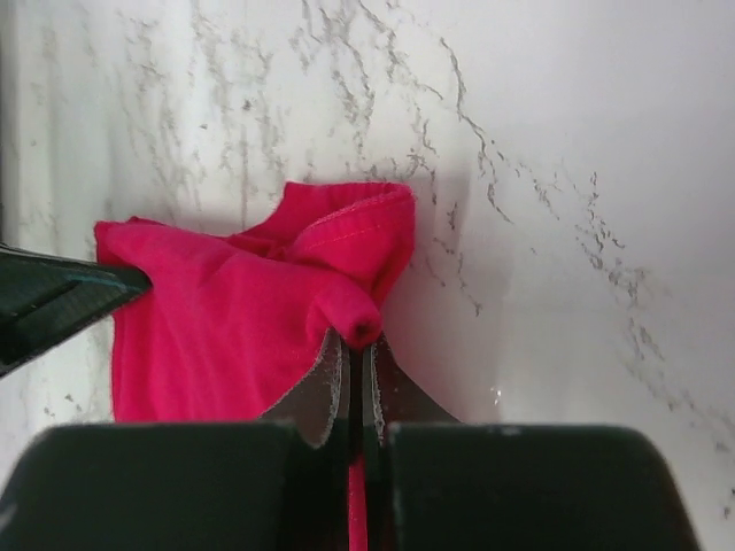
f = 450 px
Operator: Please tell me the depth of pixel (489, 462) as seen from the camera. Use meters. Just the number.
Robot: 0.032
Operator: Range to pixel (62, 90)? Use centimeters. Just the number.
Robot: 35.2
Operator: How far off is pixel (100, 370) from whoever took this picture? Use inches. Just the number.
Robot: 13.6
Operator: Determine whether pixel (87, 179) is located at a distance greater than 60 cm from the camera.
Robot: no
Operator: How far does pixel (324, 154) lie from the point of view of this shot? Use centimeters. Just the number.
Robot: 19.5
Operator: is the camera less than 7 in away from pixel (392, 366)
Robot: yes
